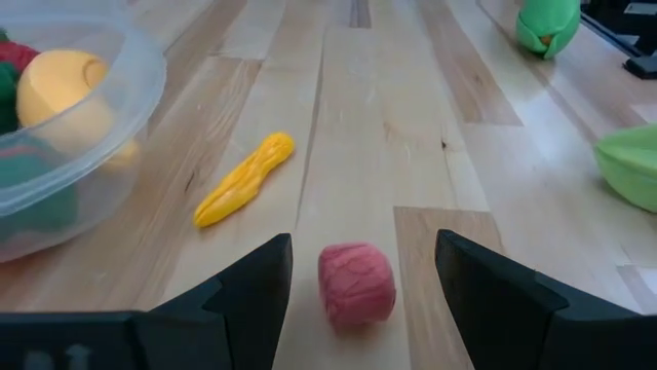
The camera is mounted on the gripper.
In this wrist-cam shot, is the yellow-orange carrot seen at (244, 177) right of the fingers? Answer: No.
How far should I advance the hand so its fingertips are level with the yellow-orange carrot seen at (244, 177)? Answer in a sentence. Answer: The forward offset of the yellow-orange carrot seen at (244, 177) from the gripper's fingertips along the gripper's pointing direction is 0.051 m.
